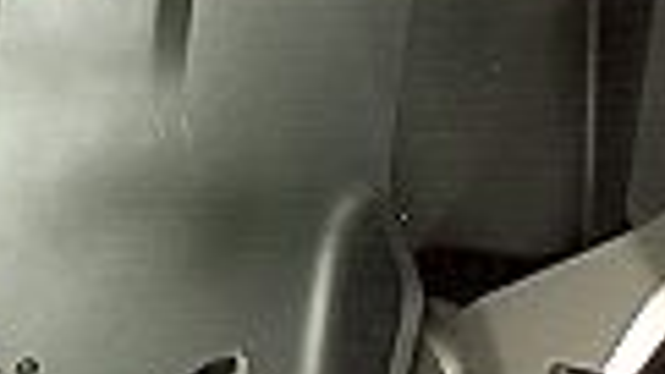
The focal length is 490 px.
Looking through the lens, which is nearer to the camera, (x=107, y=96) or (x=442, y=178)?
(x=107, y=96)

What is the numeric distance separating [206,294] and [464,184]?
189 millimetres

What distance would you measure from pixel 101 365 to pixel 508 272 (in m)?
0.270

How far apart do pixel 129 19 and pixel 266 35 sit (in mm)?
69

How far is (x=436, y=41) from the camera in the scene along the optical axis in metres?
0.342

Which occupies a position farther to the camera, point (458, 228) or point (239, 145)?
point (458, 228)

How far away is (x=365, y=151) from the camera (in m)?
0.283

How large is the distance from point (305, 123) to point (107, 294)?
0.134 meters

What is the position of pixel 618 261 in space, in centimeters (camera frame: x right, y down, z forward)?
(10.6, 2.8, 19.1)

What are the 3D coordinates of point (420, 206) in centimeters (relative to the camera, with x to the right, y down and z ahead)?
(5.7, 1.3, 32.8)

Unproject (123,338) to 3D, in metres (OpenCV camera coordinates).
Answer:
(-0.103, 0.075, 0.236)

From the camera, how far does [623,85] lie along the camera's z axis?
0.378 metres

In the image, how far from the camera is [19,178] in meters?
0.213

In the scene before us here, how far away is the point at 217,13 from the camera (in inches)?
9.75

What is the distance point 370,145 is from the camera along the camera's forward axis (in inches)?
11.19

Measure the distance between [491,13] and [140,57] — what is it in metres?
0.253

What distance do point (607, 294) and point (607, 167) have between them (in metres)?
0.218

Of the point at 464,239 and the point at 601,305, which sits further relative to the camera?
the point at 464,239

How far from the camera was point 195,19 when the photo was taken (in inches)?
9.55

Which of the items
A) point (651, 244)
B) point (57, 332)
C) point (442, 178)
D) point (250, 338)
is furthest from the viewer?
point (442, 178)

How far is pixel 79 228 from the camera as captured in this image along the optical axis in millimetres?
225

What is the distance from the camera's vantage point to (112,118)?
0.749 ft

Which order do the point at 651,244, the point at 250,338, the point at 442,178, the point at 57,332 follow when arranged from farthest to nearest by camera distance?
1. the point at 442,178
2. the point at 250,338
3. the point at 57,332
4. the point at 651,244
